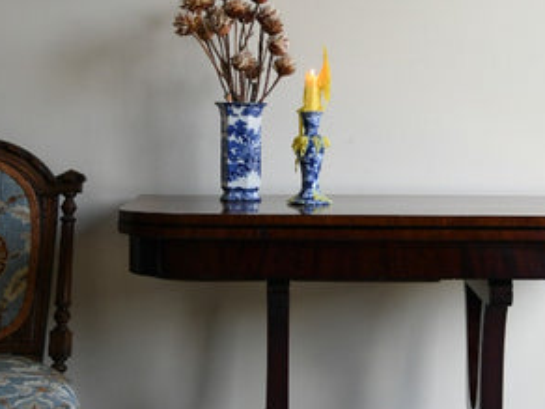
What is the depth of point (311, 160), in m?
2.389
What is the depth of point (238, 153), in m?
2.420
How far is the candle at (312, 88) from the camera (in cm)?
239.1
